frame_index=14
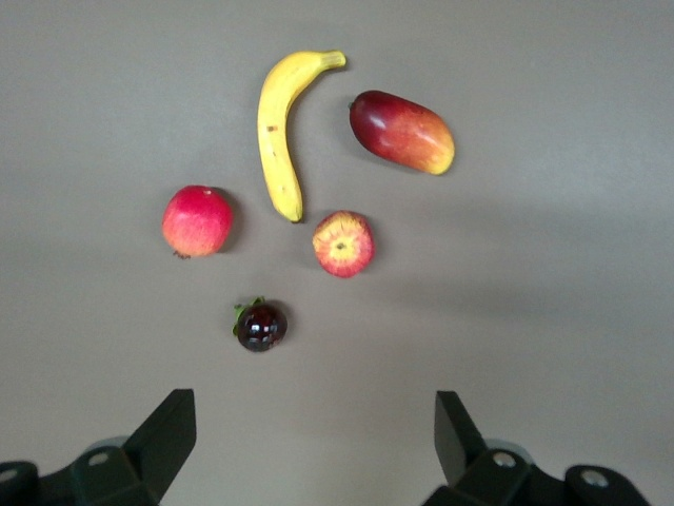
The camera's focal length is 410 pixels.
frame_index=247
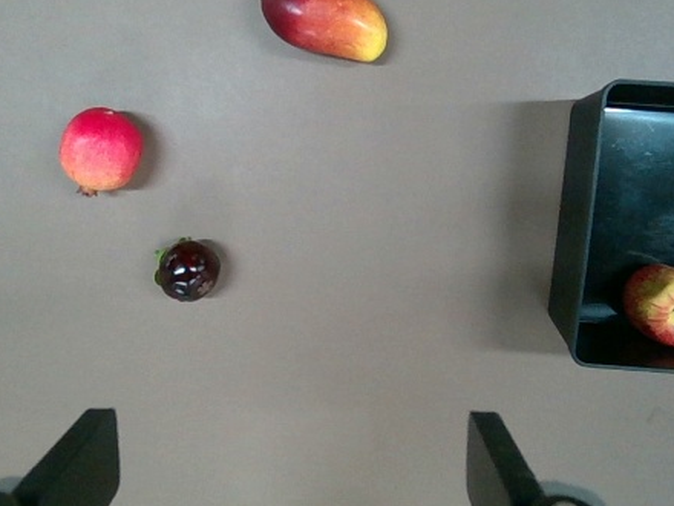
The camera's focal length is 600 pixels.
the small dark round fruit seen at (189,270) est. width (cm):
5.9
